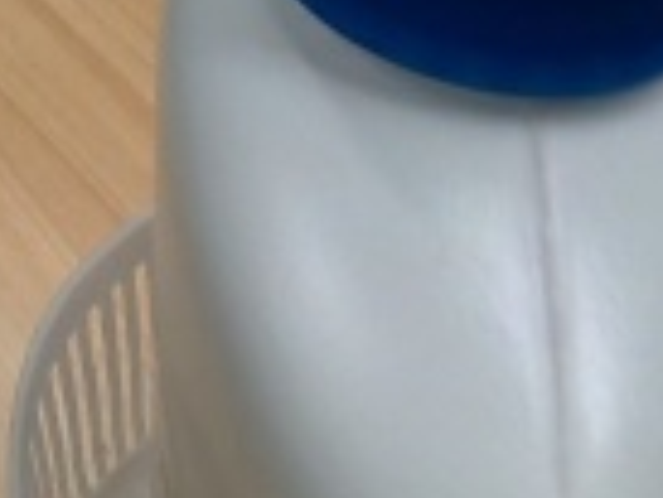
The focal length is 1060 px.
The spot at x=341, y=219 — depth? 7.0 centimeters
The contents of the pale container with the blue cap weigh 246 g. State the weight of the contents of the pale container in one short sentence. The contents weigh 246 g.
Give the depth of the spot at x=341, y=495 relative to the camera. 6.7 centimeters
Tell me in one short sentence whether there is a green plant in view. No, there is no green plant in view.
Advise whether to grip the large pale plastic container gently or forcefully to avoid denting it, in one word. Gently
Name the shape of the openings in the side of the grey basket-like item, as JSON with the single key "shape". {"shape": "elongated slots"}
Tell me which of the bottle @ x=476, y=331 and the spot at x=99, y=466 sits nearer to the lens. The bottle @ x=476, y=331
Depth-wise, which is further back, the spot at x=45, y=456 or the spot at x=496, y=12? The spot at x=45, y=456
